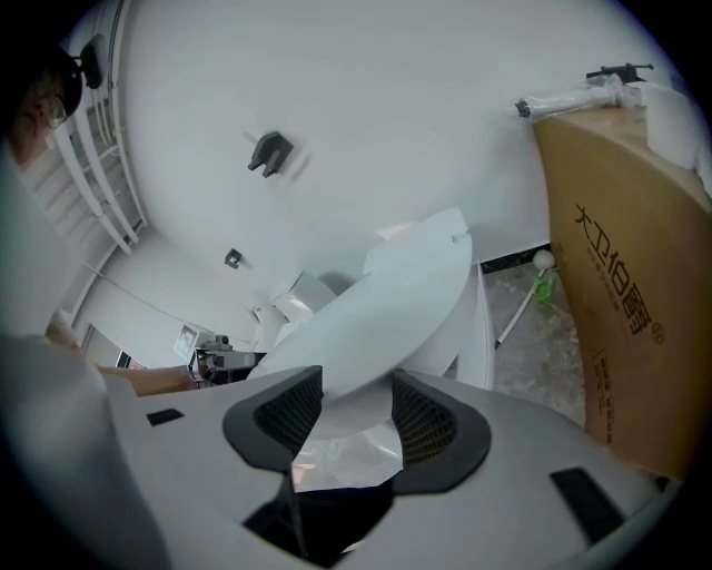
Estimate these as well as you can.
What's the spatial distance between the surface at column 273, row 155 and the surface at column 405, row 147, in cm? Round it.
48 cm
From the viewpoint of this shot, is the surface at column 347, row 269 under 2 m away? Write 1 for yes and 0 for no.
1
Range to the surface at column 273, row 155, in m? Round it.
0.49 m
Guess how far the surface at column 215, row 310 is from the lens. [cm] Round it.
191 cm
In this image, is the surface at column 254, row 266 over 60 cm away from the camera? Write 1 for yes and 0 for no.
1
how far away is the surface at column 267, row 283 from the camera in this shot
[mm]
1671 mm
